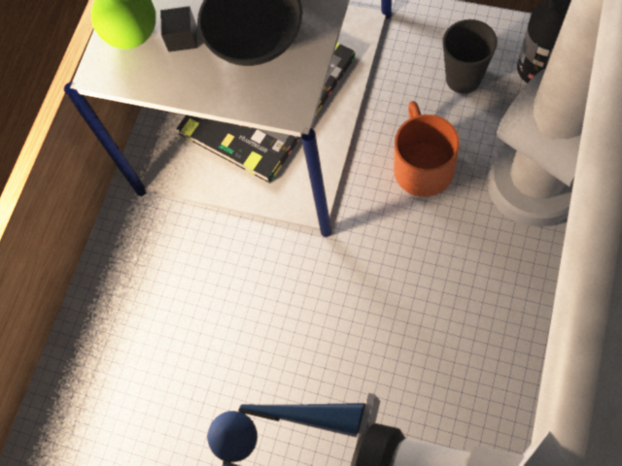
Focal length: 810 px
how far is it the cup at column 467, row 49 to the mug at column 425, row 151
Spell it out.
fifteen centimetres
Quick check: how far is the bowl at column 249, row 28 from the ball at column 232, row 436? Spell it out.
forty-three centimetres
How far from point column 381, row 31 is point column 190, row 187? Spell it out.
thirty-five centimetres
Does the camera see the mug at column 425, row 151 from a shorter distance than the bowl at column 249, row 28? (Y/N)
N
what depth is point column 449, row 29 at
Spell it out.
one hundred four centimetres
